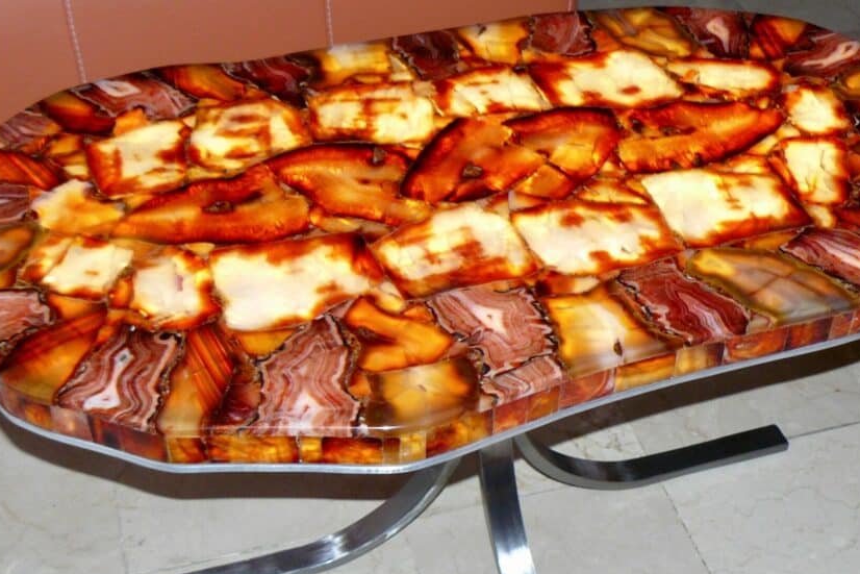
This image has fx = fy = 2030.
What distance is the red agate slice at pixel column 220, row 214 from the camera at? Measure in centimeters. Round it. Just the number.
193
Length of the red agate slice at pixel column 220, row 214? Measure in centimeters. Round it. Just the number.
19
